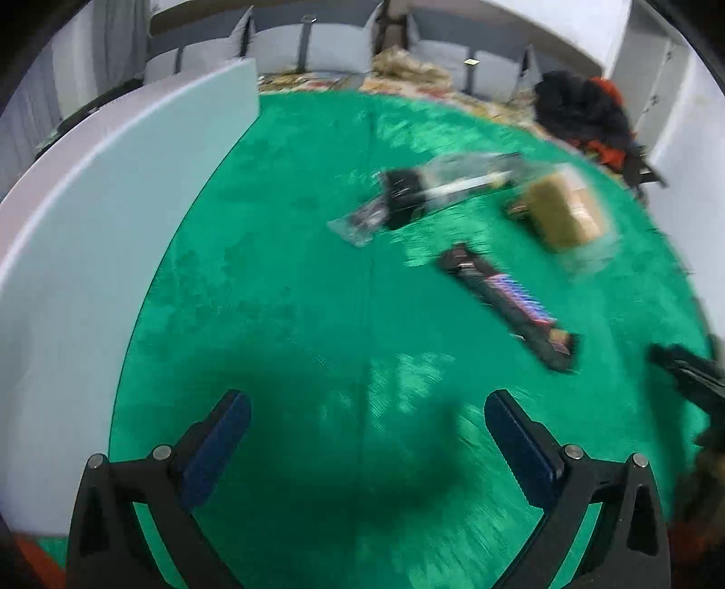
Which one is closer to the lens, the surface at [242, 168] or the surface at [146, 305], in this image? The surface at [146, 305]
Which one is closer to the lens, the surface at [440, 339] or the surface at [403, 425], in this image? The surface at [403, 425]
20 centimetres — is the surface at [240, 353] closer than that to the camera? True or false? True
